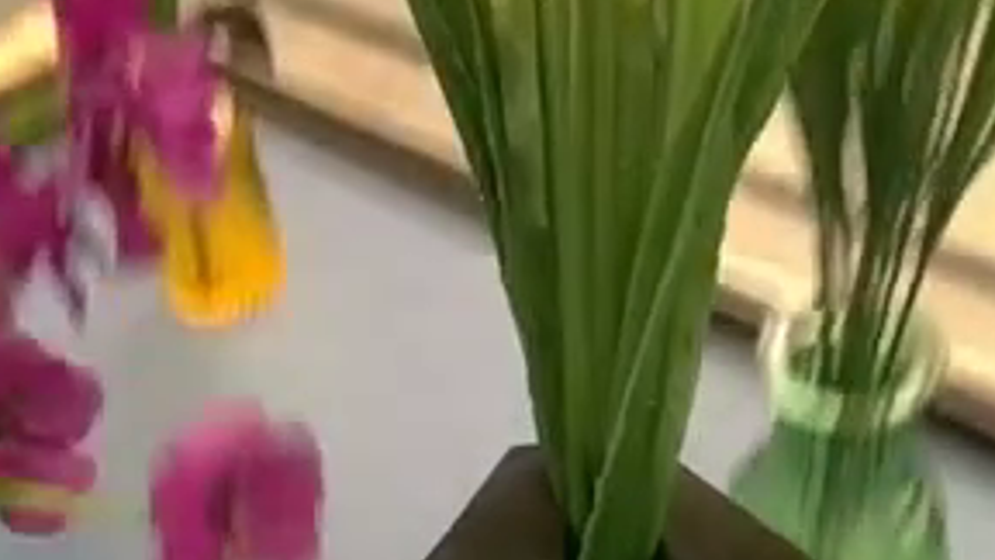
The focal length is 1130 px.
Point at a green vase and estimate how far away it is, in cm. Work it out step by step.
Position in the image: (834, 482)
Opposite edges: (737, 473), (931, 473)
Apparent size = 931 − 737 = 194 px
Actual size ≈ 5.6 cm
Distance = focal length × actual size ÷ apparent size = 1130 × 5.6 ÷ 194 = 32.6 cm
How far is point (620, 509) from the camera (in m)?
0.089
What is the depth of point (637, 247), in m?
0.089
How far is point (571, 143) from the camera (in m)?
0.088
